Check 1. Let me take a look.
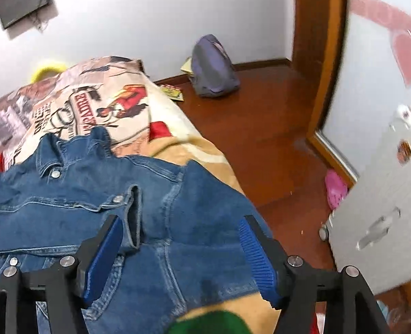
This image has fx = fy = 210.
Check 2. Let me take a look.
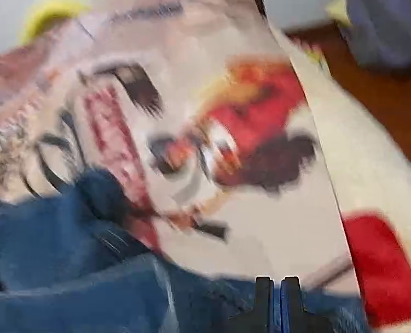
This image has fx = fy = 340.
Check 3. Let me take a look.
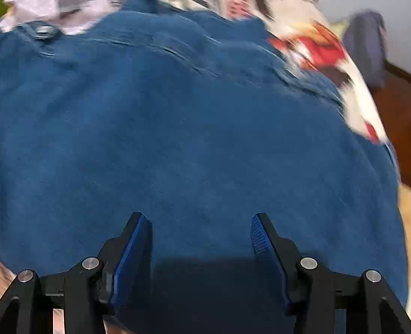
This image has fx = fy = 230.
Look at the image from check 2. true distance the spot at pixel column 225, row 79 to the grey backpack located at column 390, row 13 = 96.9 cm
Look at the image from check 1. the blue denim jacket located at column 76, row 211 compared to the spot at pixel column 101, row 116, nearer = the blue denim jacket located at column 76, row 211
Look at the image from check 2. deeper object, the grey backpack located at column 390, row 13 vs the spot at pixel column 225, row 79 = the grey backpack located at column 390, row 13
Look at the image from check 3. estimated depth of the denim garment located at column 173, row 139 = 15.5 cm
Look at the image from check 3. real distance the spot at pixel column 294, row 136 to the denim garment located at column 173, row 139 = 8.7 cm
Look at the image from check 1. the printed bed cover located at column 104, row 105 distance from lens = 56.8 cm
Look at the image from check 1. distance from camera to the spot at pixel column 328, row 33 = 65.2 cm
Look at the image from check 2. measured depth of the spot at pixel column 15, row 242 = 21.8 cm
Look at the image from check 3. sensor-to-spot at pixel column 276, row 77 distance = 18.3 cm
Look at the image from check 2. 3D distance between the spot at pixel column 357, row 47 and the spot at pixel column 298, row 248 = 109.9 cm
